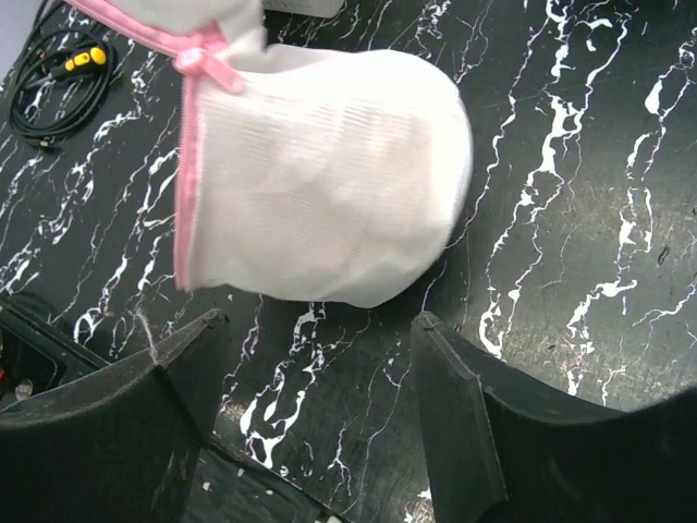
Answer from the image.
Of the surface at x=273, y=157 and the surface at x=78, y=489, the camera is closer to the surface at x=78, y=489.
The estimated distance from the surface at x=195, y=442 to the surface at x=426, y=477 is 22cm.
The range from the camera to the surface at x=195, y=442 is 11cm.
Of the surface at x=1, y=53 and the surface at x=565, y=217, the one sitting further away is the surface at x=1, y=53.
